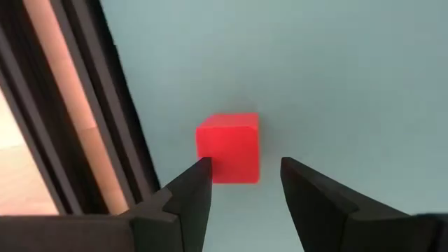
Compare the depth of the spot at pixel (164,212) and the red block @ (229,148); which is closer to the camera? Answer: The spot at pixel (164,212)
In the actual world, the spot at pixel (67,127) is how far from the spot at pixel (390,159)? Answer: 19.4 centimetres
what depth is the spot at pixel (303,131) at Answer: 11.9 centimetres
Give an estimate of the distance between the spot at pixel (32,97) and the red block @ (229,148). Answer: 12.3 centimetres
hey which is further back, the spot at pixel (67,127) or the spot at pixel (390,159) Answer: The spot at pixel (67,127)
